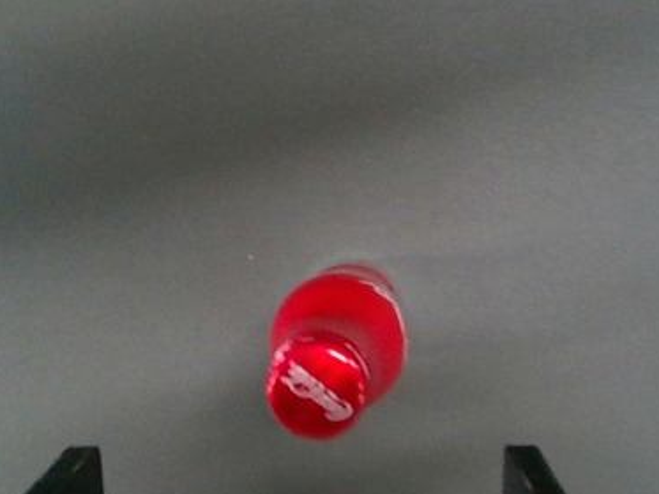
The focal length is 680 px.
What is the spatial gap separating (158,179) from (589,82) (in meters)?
0.24

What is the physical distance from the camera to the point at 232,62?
14.42 inches

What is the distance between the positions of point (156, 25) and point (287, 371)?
257 millimetres

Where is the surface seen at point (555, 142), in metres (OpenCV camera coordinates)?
(0.119, -0.056, 0.355)

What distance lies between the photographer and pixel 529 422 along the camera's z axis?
0.36 metres

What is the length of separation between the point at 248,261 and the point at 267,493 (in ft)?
0.41

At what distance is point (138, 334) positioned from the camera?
372mm

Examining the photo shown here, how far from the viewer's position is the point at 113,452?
0.37 m

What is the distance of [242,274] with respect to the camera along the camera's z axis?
367 millimetres

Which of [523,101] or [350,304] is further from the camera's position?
[523,101]

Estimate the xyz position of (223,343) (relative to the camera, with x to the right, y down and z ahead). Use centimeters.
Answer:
(-5.7, 5.1, 36.8)

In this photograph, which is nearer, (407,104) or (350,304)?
(350,304)

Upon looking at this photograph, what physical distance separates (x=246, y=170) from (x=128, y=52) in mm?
93

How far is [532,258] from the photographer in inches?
14.03

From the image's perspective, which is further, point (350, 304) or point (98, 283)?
point (98, 283)

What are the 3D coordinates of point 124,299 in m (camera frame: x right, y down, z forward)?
(-0.111, 0.028, 0.372)

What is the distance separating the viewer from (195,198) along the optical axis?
368 mm

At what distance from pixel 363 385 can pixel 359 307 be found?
0.05 m

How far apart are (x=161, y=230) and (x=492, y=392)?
0.643 ft

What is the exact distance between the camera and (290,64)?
364 millimetres

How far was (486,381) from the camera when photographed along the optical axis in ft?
1.18
